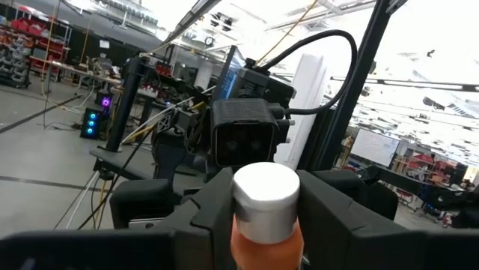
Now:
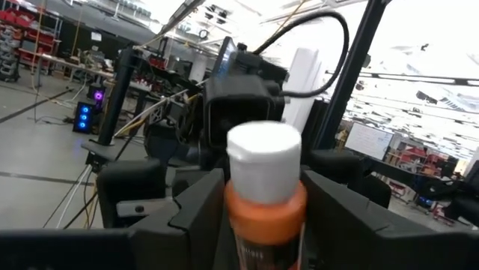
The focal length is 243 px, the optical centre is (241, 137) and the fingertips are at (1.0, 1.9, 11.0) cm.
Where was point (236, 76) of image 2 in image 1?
[242, 99]
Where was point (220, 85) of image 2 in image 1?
[226, 109]
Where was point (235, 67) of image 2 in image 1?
[242, 86]
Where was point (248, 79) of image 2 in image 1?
[254, 103]
